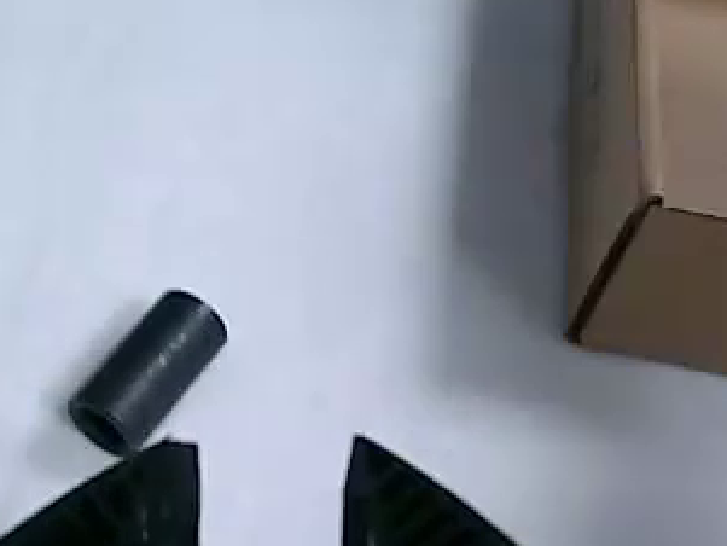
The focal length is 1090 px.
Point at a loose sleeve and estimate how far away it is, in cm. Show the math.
Location: (143, 370)
Edges: (91, 441), (205, 301)
Apparent size = sqrt((205 - 91)**2 + (441 - 301)**2) = 181 px
Physical size ~ 3.8 cm
Depth = focal length * physical size / apparent size = 1090 * 3.8 / 181 = 22.9 cm
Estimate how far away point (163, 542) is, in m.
0.122
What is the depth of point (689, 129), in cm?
30.1
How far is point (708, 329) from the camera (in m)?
0.241
